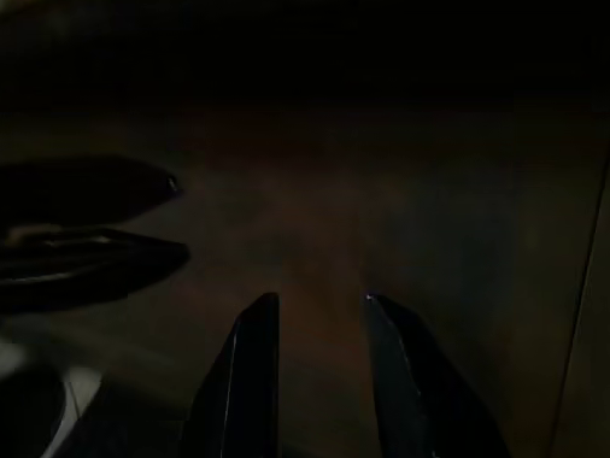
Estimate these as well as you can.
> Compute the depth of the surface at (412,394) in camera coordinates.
around 7.7 cm
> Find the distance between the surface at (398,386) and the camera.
around 8.3 cm
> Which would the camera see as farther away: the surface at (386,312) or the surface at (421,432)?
the surface at (386,312)
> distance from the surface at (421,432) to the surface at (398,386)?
around 1.2 cm
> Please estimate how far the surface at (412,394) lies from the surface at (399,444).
around 0.9 cm
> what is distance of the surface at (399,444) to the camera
around 7.7 cm
